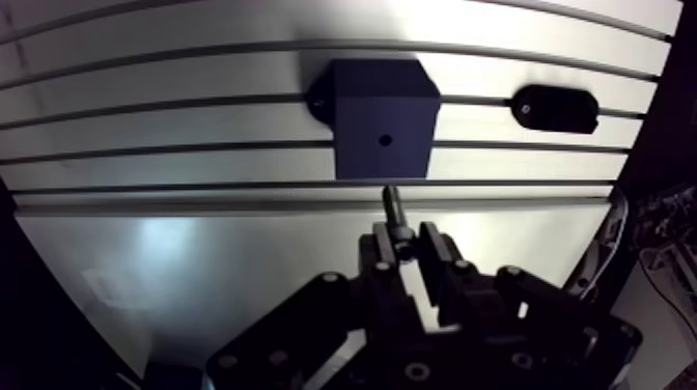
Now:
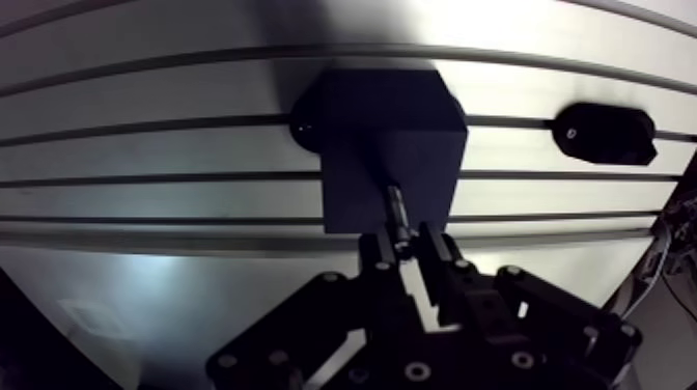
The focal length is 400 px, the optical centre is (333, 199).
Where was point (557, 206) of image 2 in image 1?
[521, 173]
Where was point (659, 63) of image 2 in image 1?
[598, 52]
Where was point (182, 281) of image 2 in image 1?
[203, 243]
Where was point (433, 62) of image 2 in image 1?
[414, 54]
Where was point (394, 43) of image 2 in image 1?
[385, 39]
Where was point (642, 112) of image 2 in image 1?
[586, 92]
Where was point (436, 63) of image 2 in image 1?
[416, 54]
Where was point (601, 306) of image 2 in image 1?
[572, 270]
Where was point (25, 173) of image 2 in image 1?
[68, 146]
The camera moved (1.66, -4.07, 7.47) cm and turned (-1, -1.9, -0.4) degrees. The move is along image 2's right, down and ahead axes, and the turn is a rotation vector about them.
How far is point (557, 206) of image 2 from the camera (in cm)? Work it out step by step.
Same point in image 1: (521, 173)
Lens distortion: too large to triangulate
Estimated depth: about 32.1 cm
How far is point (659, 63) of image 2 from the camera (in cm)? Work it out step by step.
Same point in image 1: (598, 52)
Lens distortion: too large to triangulate
Estimated depth: about 21.5 cm
